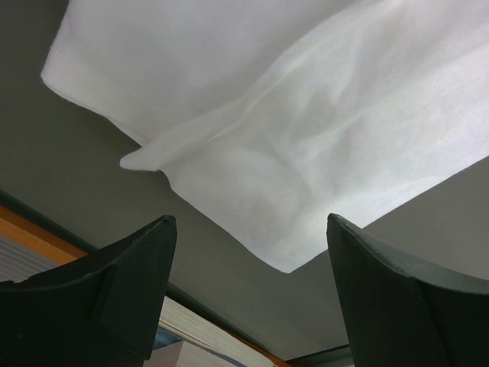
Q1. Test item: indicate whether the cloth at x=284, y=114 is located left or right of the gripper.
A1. right

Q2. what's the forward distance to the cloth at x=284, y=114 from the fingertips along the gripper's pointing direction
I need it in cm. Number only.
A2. 4.1

